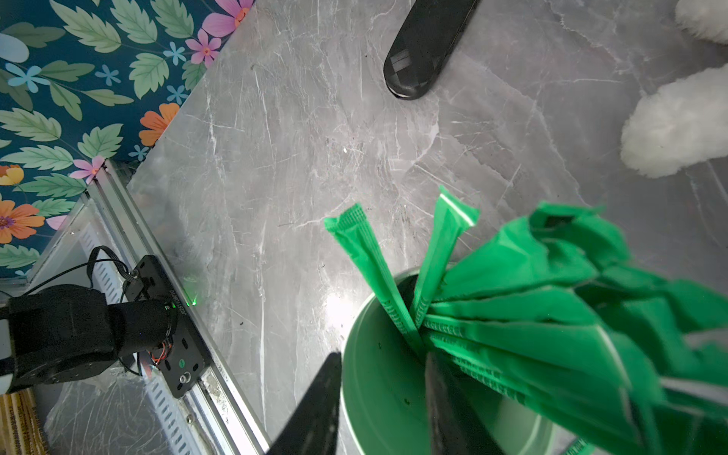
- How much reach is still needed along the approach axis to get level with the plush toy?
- Approximately 5.4 inches.
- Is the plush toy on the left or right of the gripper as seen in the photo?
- It's right for the plush toy.
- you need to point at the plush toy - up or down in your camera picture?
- Shift up, then it points at the plush toy.
